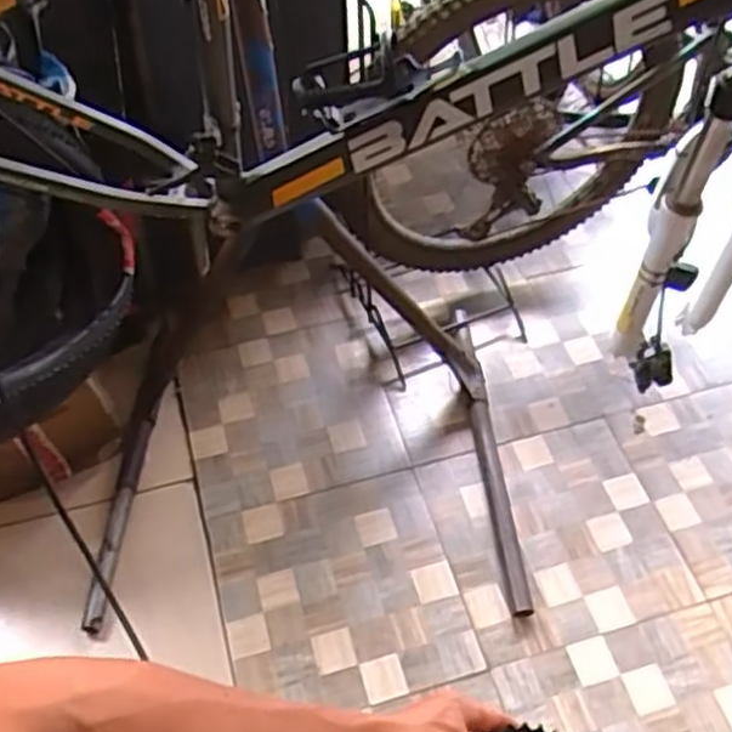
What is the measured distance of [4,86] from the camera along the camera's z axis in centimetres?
92.3

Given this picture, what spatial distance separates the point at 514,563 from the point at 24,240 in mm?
1001

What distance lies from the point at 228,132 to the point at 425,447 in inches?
36.24

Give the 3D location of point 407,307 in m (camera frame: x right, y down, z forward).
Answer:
(0.081, -0.114, 1.668)

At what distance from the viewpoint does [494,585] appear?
1.490 metres

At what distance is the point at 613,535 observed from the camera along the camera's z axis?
1545 mm

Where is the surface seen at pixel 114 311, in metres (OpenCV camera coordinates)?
(-0.421, -0.092, 1.439)

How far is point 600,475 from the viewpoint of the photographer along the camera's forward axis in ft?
5.303

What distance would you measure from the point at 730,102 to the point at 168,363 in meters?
1.291

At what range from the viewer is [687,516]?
1567 millimetres

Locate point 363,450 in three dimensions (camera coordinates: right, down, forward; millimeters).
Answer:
(-4, 165, 1670)

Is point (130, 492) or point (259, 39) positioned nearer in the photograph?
point (259, 39)

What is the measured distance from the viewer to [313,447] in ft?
5.487

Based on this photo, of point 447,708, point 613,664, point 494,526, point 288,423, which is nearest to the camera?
point 447,708

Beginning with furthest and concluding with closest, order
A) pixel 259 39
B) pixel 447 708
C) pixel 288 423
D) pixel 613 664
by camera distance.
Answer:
pixel 288 423 > pixel 613 664 > pixel 259 39 > pixel 447 708

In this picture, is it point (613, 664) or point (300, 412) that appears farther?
point (300, 412)

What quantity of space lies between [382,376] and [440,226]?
16.36 inches

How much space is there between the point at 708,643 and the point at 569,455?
1.326 ft

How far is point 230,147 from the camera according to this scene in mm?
896

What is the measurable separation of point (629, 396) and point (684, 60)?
645mm

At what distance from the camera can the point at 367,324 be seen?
183.6cm

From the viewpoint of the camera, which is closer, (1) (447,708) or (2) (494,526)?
(1) (447,708)

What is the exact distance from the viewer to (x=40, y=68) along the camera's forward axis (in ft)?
4.331
